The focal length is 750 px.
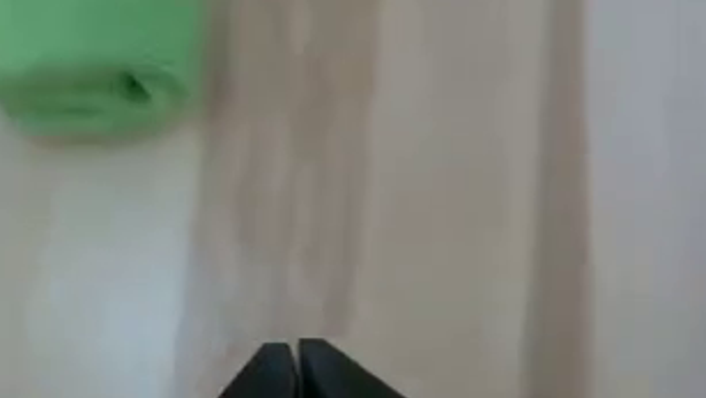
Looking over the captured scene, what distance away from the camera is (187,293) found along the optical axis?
20.3 centimetres

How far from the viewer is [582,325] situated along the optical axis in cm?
19.8

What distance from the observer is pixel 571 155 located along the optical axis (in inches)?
8.20

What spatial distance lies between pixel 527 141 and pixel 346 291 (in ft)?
0.204

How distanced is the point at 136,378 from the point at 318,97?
94 mm

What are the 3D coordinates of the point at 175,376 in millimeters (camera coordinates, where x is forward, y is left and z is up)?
(198, 49, -49)

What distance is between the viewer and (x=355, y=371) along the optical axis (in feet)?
0.310

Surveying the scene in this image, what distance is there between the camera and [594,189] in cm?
20.6

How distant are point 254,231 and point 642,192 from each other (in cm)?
10.1

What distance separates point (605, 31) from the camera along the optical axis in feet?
0.709

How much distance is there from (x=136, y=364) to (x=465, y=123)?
4.40 inches

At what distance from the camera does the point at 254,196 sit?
20.9 centimetres

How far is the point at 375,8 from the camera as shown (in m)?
0.221

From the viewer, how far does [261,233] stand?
0.206 metres

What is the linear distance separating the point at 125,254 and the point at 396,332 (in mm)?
79

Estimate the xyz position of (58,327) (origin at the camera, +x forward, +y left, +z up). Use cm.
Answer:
(20.2, 8.4, -3.7)

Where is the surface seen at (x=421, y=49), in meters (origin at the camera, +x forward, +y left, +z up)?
(0.217, -0.018, 0.041)

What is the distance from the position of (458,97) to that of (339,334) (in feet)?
0.237
